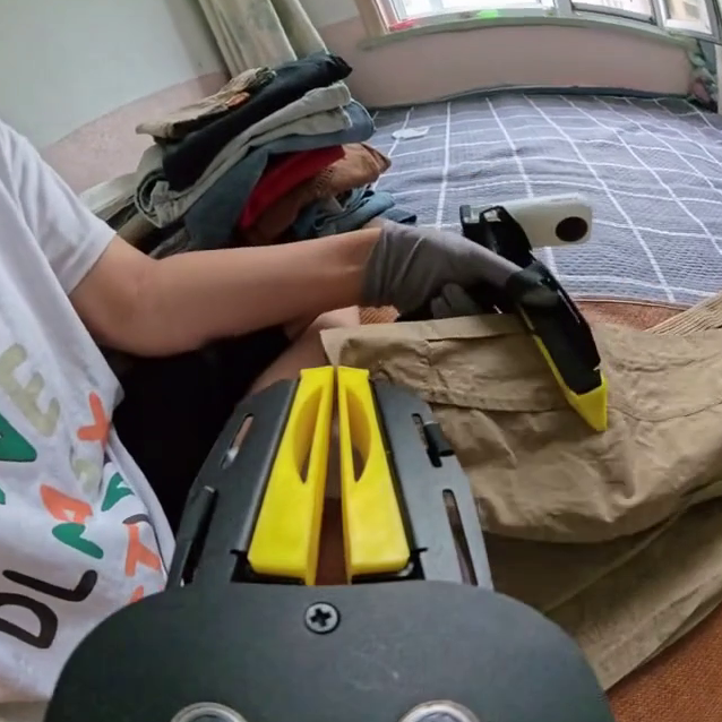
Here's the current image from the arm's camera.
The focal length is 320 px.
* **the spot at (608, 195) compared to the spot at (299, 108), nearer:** The spot at (299, 108)
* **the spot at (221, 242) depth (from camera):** 57.0 centimetres
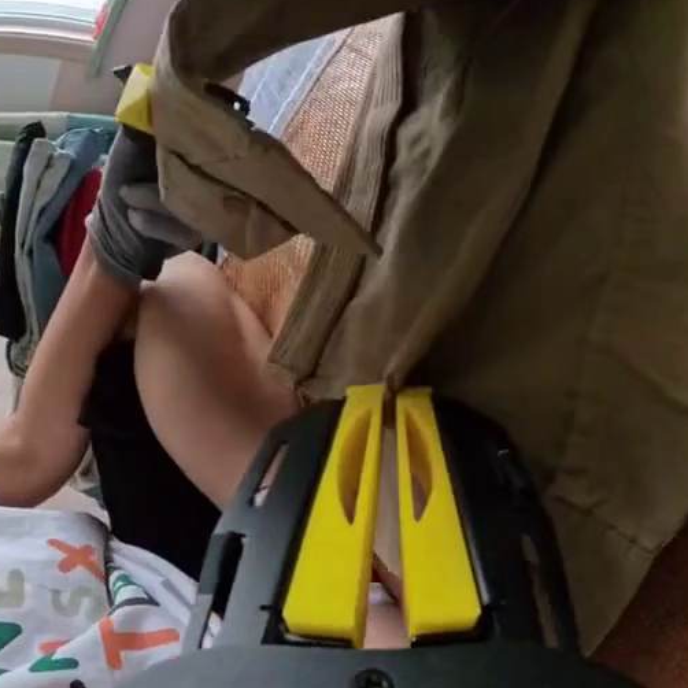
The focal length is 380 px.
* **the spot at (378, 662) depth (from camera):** 4.2 centimetres
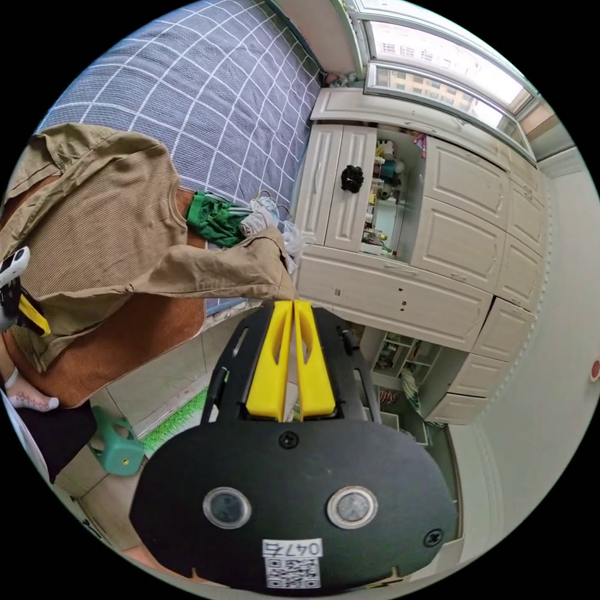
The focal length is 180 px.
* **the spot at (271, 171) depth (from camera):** 107.4 centimetres
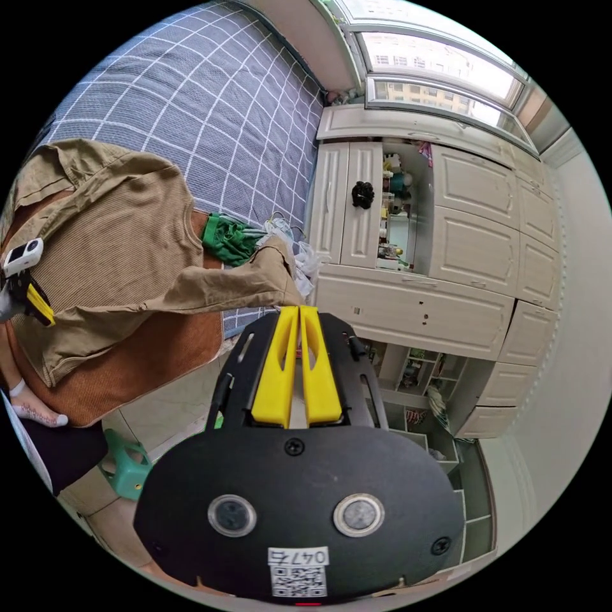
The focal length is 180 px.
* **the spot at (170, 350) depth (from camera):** 63.7 centimetres
